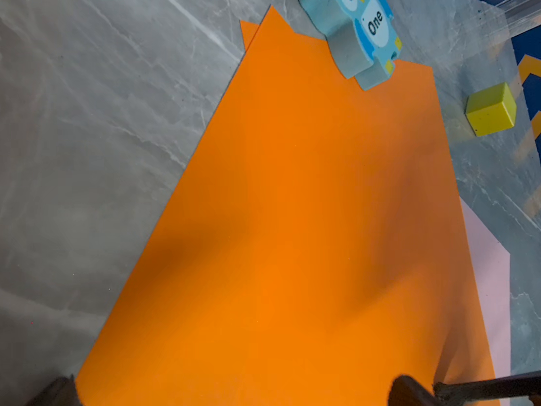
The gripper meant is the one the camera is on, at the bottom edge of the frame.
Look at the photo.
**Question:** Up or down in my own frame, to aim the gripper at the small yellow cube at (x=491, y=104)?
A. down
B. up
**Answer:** B.

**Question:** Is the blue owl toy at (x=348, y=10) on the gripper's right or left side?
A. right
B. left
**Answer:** A.

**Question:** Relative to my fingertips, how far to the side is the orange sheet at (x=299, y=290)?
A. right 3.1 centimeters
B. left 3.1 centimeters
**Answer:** A.

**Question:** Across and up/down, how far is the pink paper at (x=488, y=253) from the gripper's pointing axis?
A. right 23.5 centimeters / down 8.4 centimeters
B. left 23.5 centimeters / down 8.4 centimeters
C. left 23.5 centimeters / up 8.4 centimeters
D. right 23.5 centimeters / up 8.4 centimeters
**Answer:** A.

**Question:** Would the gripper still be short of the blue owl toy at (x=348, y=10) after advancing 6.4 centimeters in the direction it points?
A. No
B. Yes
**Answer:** B.

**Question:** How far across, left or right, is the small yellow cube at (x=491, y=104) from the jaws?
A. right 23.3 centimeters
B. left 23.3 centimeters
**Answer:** A.

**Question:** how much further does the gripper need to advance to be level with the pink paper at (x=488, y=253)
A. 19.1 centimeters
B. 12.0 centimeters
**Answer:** A.

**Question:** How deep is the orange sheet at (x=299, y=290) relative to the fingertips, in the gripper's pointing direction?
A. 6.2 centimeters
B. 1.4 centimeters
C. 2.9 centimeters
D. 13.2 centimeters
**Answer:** A.

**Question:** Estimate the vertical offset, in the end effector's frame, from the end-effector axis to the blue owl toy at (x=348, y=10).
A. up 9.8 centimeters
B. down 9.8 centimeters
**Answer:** A.

